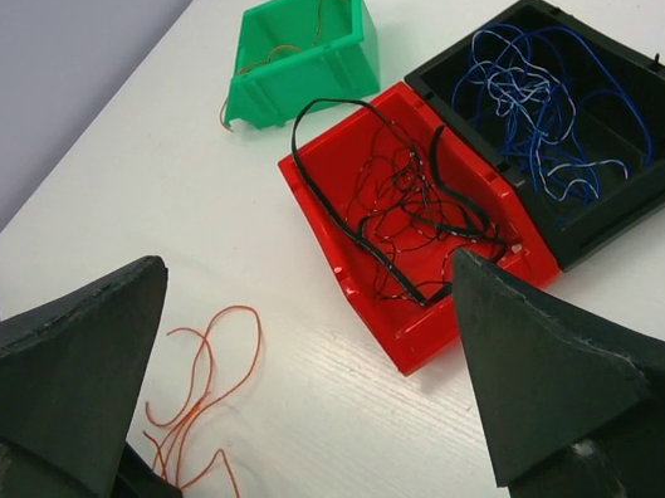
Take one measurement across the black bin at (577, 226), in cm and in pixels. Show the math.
True size ~ 18.1 cm
Edges: (494, 18), (654, 210)
Size in the image = sqrt((654 - 494)**2 + (210 - 18)**2) = 250 px
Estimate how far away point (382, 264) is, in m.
0.391
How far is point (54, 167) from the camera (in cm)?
73.1
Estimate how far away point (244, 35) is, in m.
0.563
